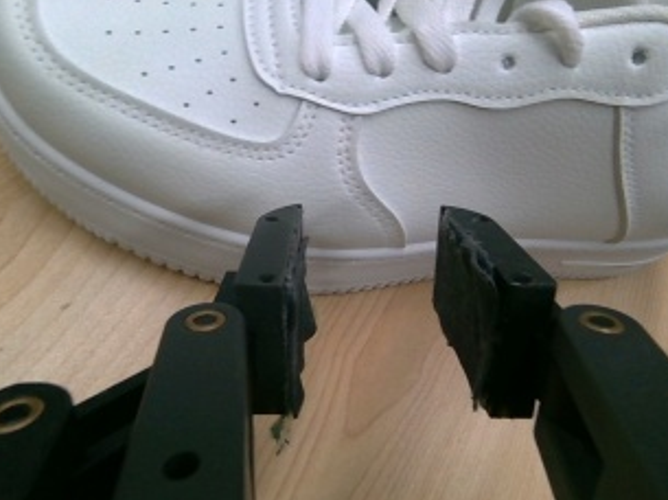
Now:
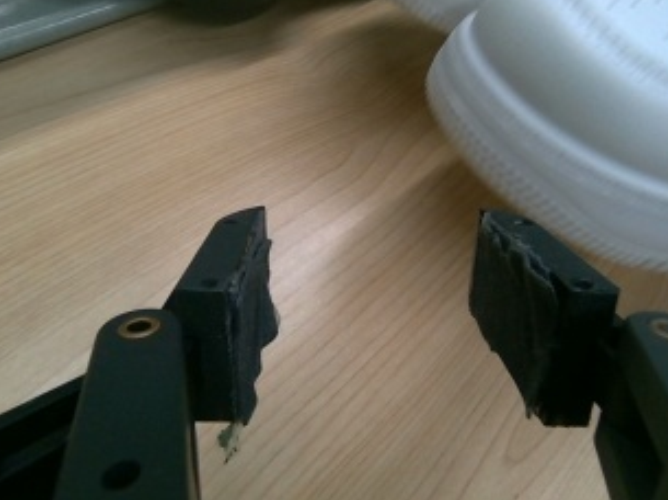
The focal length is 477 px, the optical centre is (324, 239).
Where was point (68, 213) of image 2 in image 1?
out of view
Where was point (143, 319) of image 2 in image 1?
on the gripper
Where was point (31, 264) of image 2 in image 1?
out of view
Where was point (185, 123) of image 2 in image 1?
out of view
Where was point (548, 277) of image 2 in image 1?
on the gripper
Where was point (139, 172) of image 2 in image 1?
out of view
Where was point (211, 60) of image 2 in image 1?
out of view
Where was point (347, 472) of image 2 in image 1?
out of view
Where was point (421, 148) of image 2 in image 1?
hidden
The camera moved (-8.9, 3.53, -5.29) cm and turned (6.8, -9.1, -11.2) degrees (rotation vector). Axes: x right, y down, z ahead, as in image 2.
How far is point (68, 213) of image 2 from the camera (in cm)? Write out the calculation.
Match in image 1: out of view, so can't triangulate
Depth by eye: about 17.0 cm
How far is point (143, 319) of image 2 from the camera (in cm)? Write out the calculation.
Match in image 1: it moves with the camera, so can't triangulate
Depth by eye: about 7.2 cm
